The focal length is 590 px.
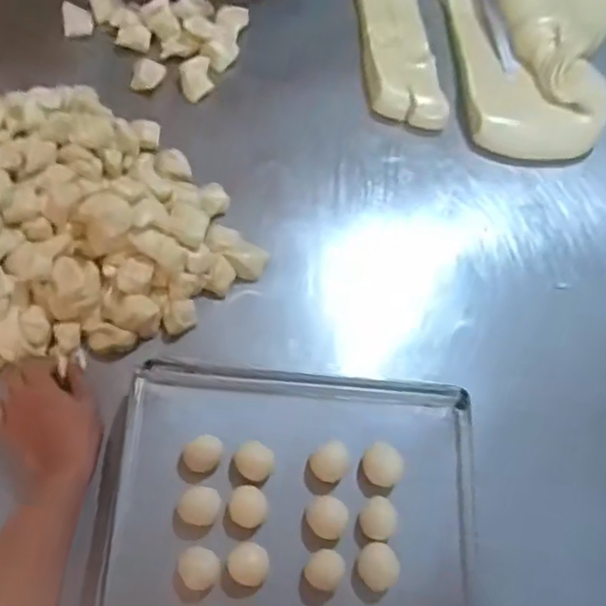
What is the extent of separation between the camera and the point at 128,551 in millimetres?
496

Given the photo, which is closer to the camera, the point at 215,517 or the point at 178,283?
the point at 215,517

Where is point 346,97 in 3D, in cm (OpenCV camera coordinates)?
(5.0, -27.0, 88.5)

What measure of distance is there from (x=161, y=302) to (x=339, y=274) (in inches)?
8.82

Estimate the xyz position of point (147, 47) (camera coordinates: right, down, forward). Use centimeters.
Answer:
(-21.7, -33.7, 85.4)

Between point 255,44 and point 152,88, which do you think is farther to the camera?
point 255,44

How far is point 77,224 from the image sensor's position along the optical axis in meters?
0.635

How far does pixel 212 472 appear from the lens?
0.538m

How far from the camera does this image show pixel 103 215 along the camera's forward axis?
0.619 metres

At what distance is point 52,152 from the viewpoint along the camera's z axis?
2.188ft

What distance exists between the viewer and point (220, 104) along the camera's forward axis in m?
0.842

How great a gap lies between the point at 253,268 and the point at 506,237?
0.323 meters

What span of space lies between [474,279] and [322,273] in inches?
7.37

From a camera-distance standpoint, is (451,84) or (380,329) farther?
(451,84)

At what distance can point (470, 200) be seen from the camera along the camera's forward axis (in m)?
0.822

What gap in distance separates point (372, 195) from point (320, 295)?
0.467ft

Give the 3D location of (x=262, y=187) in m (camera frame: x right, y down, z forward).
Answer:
(-0.056, -0.138, 0.778)

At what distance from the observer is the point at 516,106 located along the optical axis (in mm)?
842

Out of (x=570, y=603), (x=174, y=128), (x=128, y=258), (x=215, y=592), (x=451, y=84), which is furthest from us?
(x=451, y=84)

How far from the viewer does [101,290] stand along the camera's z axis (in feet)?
2.101

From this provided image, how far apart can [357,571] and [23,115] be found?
1.942 feet

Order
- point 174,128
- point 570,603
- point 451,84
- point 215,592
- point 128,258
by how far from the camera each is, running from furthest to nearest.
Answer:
point 451,84, point 174,128, point 570,603, point 128,258, point 215,592

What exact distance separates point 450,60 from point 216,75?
0.313 meters
